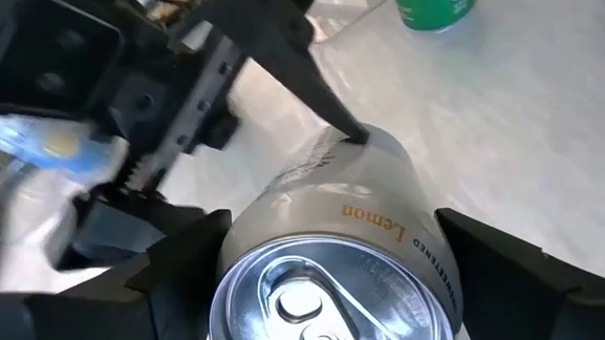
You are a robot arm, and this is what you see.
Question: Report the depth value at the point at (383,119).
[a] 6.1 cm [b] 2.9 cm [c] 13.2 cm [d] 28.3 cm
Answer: d

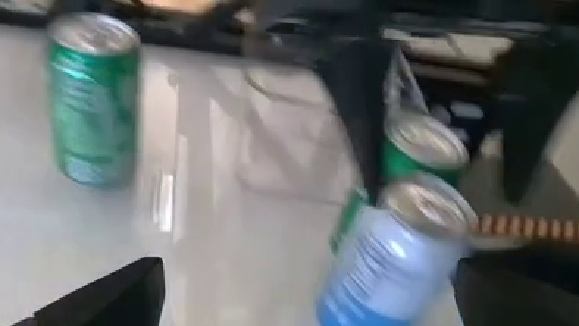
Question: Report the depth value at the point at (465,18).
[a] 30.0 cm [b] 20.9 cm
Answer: b

